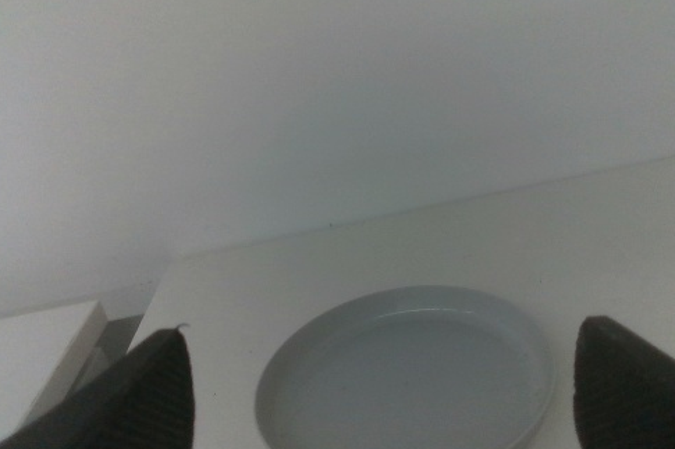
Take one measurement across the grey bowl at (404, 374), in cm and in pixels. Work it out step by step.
True size ≈ 19.0 cm
Edges: (263, 372), (554, 372)
Size in the image = 554 - 263 = 291 px
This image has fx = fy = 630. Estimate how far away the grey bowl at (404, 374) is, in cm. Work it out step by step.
Distance = focal length * true size / size in the image = 630 * 19.0 / 291 = 41.1 cm
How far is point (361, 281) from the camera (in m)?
0.55
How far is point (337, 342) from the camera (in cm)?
46.6
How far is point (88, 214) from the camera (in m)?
0.64
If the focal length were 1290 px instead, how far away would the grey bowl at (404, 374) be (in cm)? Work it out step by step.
Distance = focal length * true size / size in the image = 1290 * 19.0 / 291 = 84.2 cm
